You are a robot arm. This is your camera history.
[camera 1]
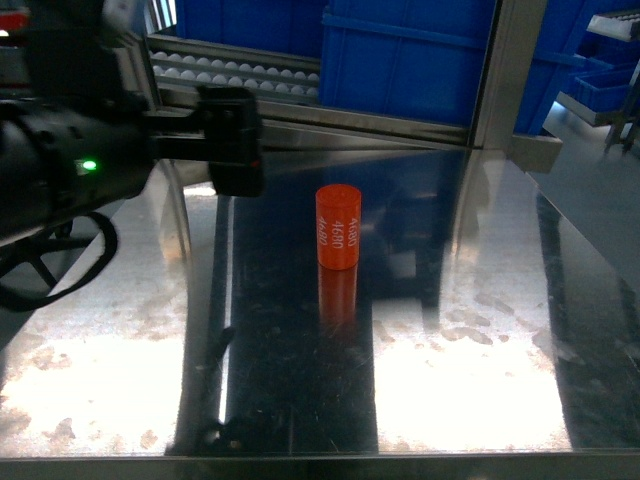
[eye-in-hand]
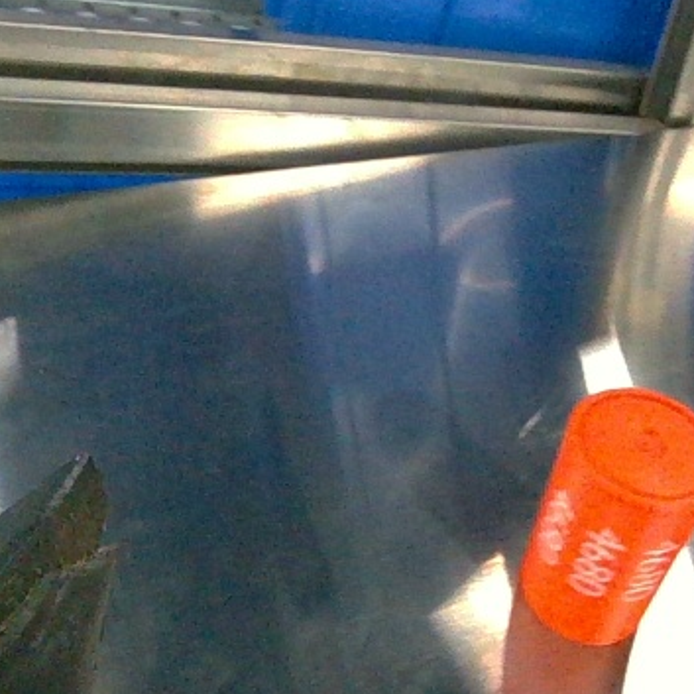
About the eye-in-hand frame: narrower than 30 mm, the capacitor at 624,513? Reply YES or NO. NO.
